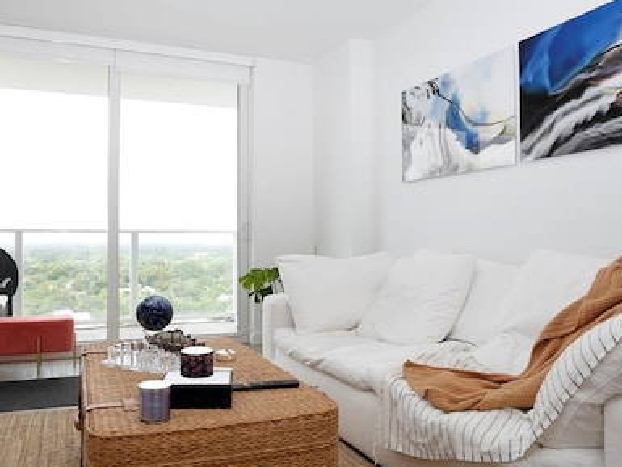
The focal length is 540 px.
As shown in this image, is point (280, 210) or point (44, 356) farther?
point (280, 210)

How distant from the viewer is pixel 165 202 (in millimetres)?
5125

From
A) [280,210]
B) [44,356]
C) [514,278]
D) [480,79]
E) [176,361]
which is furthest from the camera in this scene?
[280,210]

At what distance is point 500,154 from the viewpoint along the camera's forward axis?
3.17m

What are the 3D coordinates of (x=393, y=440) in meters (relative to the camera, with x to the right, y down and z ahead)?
(0.28, 0.73, 1.93)

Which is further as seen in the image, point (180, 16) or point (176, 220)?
point (176, 220)

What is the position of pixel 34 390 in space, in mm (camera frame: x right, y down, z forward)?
(-1728, 980, 3230)

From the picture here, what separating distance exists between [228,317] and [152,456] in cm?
434

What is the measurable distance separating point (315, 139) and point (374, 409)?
10.4 feet

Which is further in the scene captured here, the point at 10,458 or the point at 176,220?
the point at 176,220

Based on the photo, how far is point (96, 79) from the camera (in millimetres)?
4904

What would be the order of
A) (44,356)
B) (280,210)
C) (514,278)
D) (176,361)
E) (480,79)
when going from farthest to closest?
1. (280,210)
2. (44,356)
3. (480,79)
4. (514,278)
5. (176,361)

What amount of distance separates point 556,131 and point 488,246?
744 mm

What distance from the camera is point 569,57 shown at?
2.78 metres

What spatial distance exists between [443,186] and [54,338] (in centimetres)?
284

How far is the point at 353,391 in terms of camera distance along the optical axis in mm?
2330

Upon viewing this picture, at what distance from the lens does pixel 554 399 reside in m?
1.41

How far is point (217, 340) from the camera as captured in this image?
2.59 meters

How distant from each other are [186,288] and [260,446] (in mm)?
4121

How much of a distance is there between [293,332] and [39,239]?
10.2 feet

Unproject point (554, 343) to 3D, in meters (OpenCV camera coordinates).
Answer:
(0.73, 0.34, 1.73)

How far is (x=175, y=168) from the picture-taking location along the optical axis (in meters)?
5.06

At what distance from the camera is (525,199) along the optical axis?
3.02m
